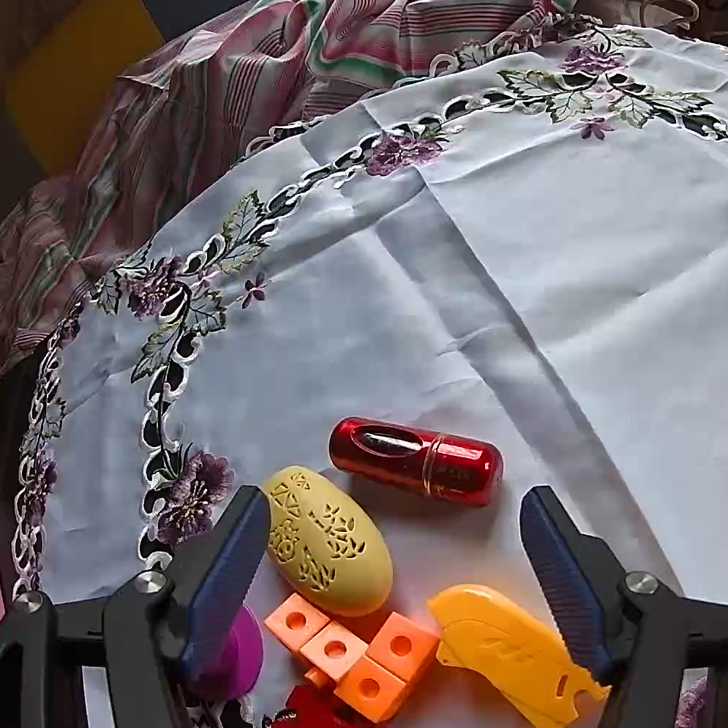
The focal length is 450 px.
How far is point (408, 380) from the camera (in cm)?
21.7
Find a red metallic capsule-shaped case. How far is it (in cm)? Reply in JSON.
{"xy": [450, 467], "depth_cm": 16.3}
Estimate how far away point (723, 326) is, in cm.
16.9
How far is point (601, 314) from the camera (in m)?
0.20
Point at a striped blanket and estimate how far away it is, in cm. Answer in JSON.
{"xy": [365, 22], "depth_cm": 36.0}
